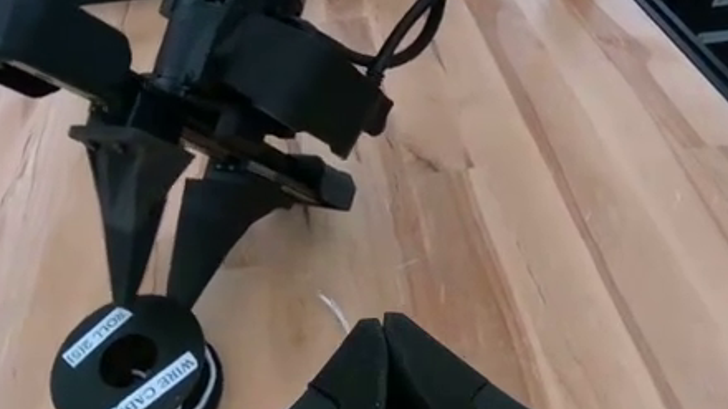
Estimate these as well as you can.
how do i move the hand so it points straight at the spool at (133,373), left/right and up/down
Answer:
left 10.1 cm, then down 7.8 cm
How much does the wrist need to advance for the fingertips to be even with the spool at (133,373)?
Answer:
10.9 cm
